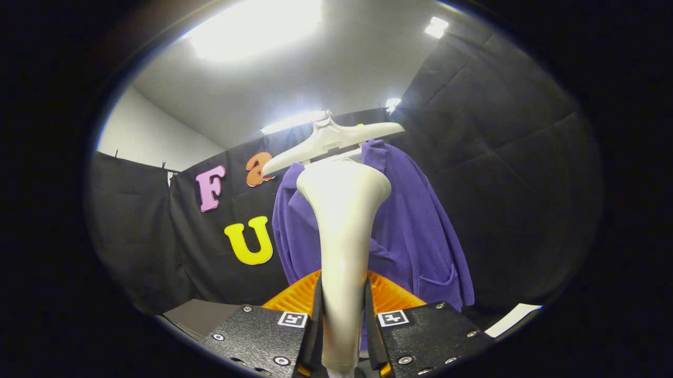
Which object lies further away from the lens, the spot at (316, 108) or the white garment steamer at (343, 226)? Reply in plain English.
It would be the spot at (316, 108).
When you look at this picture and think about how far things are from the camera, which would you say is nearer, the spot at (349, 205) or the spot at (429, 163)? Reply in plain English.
It looks like the spot at (349, 205) is nearer.
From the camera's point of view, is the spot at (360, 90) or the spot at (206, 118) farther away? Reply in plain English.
The spot at (360, 90) sits farther back.
